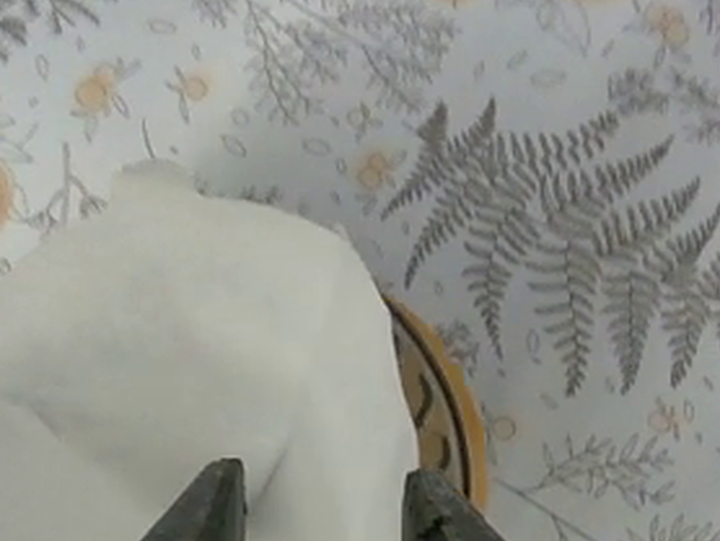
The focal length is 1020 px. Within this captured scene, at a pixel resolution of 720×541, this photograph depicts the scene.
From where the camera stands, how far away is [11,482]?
21.3cm

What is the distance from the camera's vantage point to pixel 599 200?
14.99 inches

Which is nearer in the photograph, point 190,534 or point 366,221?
point 190,534

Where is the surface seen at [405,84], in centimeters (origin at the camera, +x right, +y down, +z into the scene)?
(1.7, -7.0, 39.5)

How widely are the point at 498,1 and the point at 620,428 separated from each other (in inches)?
6.58

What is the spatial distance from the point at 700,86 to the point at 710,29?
0.072 ft

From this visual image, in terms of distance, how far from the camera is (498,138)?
1.274 ft

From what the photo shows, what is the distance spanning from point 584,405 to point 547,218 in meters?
0.070

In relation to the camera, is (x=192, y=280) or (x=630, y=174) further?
(x=630, y=174)

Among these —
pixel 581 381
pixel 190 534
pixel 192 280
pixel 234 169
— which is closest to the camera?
pixel 190 534

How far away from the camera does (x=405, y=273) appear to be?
1.256 ft

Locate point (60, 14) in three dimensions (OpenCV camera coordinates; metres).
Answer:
(-0.120, -0.102, 0.414)

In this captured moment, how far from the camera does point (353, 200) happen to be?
39.0 cm

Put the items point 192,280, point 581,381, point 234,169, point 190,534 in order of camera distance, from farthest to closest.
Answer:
point 234,169, point 581,381, point 192,280, point 190,534

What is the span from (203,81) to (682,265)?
19.5 centimetres

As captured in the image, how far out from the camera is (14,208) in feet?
1.320

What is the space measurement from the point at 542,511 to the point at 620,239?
4.08 inches

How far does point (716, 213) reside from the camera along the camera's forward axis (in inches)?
14.80

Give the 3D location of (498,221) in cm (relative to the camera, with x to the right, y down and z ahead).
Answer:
(5.1, -1.8, 38.3)

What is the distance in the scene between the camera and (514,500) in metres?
0.365

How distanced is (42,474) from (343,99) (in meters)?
0.221

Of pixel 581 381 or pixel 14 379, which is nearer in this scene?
pixel 14 379

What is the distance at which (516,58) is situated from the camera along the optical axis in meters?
0.393
